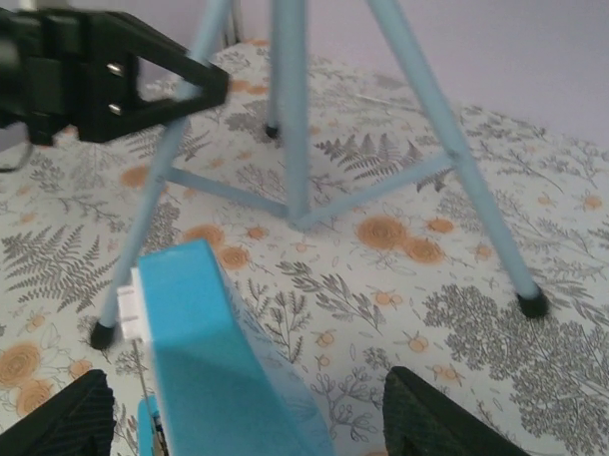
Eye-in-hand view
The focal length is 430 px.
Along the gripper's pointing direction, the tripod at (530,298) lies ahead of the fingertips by 0.202m.
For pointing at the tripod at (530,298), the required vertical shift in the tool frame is down.
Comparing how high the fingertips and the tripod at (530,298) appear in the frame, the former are lower.
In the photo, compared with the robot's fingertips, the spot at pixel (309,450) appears lower.
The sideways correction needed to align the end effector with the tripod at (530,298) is 0.207m right.
